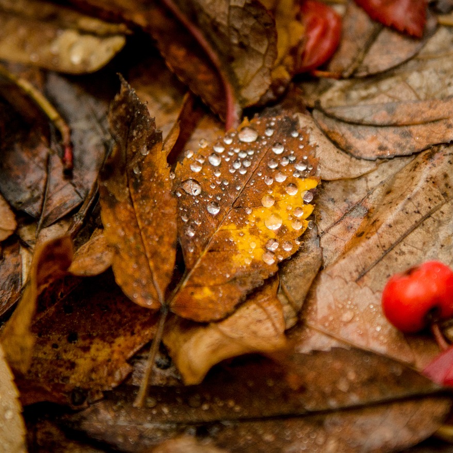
Query: Tell me how wide the crumpled leaf at pixel x=137, y=202 is.
Result: 0.009 metres.
Query: The leaf stem at pixel x=152, y=358 is how far from the camera?
Options: 0.022 metres | 0.037 metres | 0.063 metres
Result: 0.063 metres
